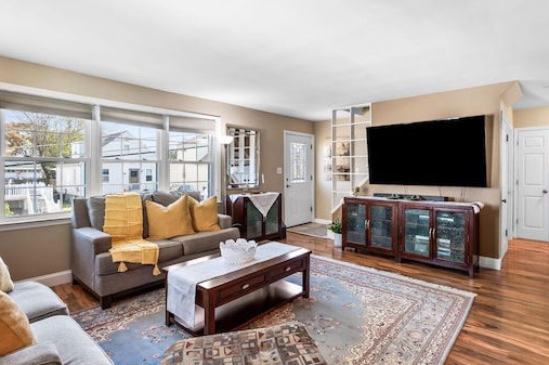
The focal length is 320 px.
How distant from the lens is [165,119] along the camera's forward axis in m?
4.57

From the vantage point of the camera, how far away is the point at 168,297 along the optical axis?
246 centimetres

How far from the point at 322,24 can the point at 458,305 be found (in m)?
2.67

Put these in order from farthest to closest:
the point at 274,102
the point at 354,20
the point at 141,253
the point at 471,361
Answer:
the point at 274,102 > the point at 141,253 > the point at 354,20 > the point at 471,361

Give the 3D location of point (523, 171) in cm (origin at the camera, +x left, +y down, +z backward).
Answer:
(-435, -19, -517)

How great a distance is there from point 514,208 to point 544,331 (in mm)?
3755

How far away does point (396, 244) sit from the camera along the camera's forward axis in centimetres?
405

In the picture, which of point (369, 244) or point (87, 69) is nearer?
point (87, 69)

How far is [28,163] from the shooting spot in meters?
3.53

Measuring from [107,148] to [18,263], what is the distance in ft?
4.96

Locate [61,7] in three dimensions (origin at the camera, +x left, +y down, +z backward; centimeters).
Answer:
(146, -120, -235)

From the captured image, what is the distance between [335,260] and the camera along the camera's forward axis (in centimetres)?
413

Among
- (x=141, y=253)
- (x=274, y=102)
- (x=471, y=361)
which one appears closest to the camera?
(x=471, y=361)

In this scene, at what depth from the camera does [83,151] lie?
389 cm

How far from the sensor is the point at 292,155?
661 cm

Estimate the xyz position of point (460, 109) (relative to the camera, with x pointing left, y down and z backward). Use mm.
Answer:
(-2478, -958, -4037)

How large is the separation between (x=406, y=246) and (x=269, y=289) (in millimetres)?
2047

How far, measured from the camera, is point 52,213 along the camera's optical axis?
11.9 feet

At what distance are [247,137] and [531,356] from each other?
474 cm

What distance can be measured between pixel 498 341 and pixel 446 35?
2.41 metres

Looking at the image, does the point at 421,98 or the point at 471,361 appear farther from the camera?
the point at 421,98

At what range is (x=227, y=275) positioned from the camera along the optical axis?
234cm

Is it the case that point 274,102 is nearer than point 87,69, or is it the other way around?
point 87,69
